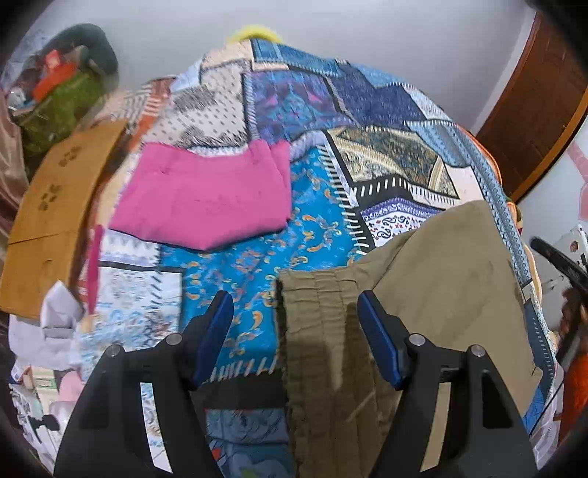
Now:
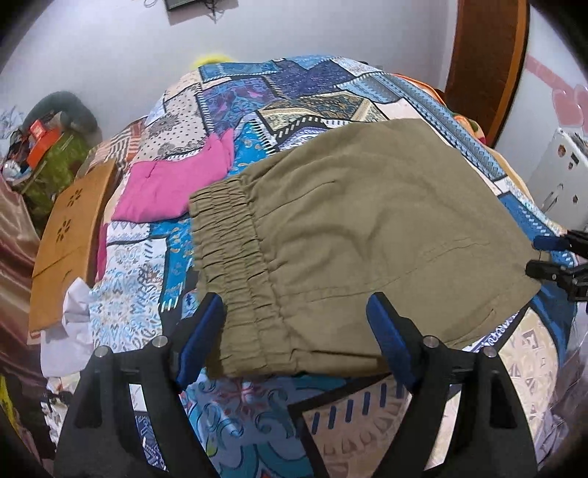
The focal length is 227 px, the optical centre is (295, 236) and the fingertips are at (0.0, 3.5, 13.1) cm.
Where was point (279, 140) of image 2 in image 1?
[362, 202]
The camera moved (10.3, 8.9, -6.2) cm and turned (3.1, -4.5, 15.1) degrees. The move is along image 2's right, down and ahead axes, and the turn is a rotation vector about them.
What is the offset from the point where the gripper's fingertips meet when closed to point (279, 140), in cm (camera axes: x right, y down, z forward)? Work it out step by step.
In image 1: (362, 202)
Lens distortion: small
Corrected for the turn = (362, 202) rotated by (-3.1, 4.5, -15.1) degrees = (371, 195)
Parallax in x = 371 − 279 = 92 px
Pixels from centre = 371 − 295 = 76 px
Depth = (focal length × move right − pixels from centre × move ahead) ÷ parallax = (227 × 10.3 − 76 × (-6.2)) ÷ 92 = (2338.1 − (-471.2)) ÷ 92 = 2809.3 ÷ 92 = 30.5 cm
Right of the camera ≈ -2.2 cm
Down from the camera ≈ -13.8 cm
From the fingertips = (right, down, depth) − fingertips = (-2.2, -13.8, 30.5) − (0.0, 3.5, 13.1) = (-2.2, -17.3, 17.4) cm
Is that point where the fingertips would close? no
